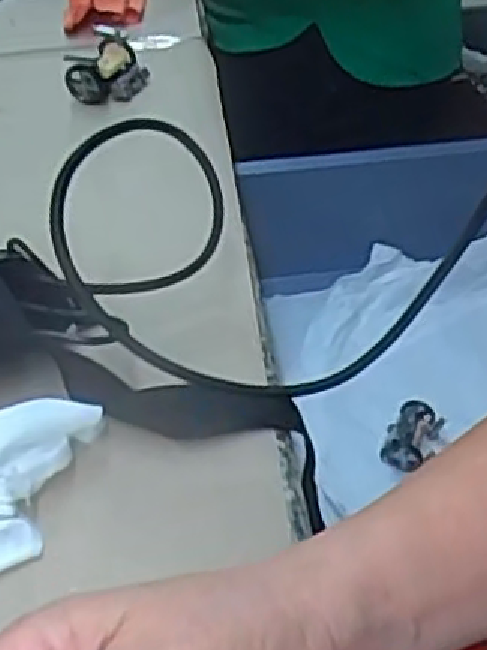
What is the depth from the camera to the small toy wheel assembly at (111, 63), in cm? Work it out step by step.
Opposite edges: (65, 72), (149, 72)
Actual size across the view ≈ 5.7 cm
Size in the image = 149 − 65 = 84 px
Focal length ≈ 960 px
Depth = focal length × actual size / size in the image = 960 × 5.7 / 84 = 65.1 cm
